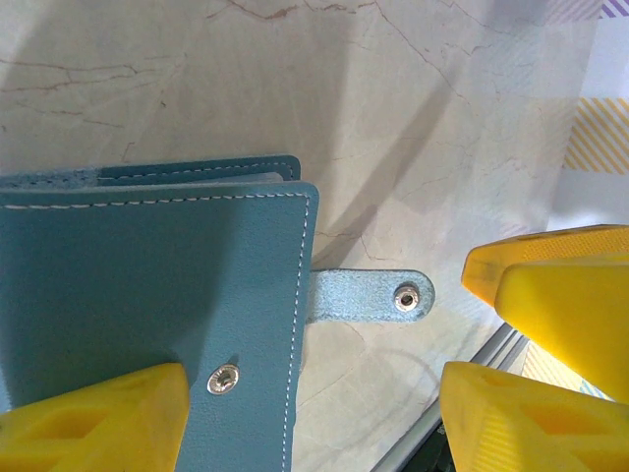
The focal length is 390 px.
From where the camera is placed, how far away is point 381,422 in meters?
0.23

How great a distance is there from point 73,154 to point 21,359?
0.04 metres

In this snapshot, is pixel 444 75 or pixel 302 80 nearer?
pixel 302 80

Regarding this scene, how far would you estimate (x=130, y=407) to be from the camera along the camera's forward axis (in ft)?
0.23

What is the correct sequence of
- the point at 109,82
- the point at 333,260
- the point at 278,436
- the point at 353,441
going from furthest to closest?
the point at 353,441 > the point at 333,260 > the point at 278,436 > the point at 109,82

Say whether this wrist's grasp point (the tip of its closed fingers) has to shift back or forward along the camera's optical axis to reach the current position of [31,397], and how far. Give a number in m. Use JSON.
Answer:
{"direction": "back", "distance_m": 0.021}

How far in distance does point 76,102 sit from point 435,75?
0.505 ft

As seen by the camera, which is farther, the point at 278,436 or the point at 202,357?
the point at 278,436

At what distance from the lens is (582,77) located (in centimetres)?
40.9

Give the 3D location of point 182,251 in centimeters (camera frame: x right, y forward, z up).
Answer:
(-2.7, 8.3, -0.3)

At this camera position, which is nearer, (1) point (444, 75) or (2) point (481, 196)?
(1) point (444, 75)

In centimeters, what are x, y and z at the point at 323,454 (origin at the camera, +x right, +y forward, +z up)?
(0.7, 19.0, -10.8)

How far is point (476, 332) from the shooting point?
0.34m

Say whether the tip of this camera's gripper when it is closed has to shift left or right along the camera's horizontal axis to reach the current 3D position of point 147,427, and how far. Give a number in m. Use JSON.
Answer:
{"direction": "left", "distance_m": 0.031}

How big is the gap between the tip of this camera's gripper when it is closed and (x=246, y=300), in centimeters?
2.6

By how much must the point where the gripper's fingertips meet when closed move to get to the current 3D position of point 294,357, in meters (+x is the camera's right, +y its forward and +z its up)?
(-0.005, 0.025, -0.001)

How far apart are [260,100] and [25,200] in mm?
65

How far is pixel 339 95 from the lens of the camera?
0.434 ft

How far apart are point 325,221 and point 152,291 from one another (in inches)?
3.00

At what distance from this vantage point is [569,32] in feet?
1.08

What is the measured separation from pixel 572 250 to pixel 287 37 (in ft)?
0.41

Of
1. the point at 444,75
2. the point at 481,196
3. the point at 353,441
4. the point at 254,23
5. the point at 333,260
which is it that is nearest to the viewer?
the point at 254,23

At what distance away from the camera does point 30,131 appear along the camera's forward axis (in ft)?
0.23

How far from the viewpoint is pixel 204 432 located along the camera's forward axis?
10.2 cm

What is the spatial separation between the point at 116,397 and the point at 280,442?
69 mm

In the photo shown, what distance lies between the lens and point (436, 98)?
184 millimetres

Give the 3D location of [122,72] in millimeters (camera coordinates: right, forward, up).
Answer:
(-39, 80, 35)
